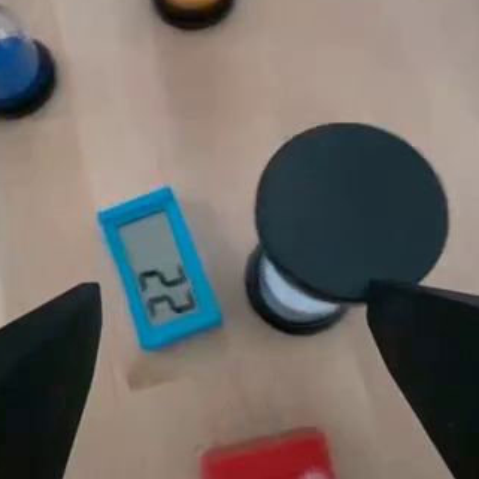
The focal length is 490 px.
If the photo were cut along a vertical line running between the red block at (x=272, y=461) and the teal clock, which piece would hold the teal clock, the right or left one? left
To make the teal clock's bounding box enclose the red block at (x=272, y=461) as well, do you extend it on the right or left side? right
In a NumPy image array indexed as img[row, col] with row 0 at the top, is the row index of the teal clock smaller than that of the red block at (x=272, y=461)? yes
A person stands in front of the camera, facing it. Which of their hands, right or left, is farther from the black-topped hourglass? right
After a horizontal flip of this frame, like a selfie preview, where would the black-topped hourglass appear: left or right? left
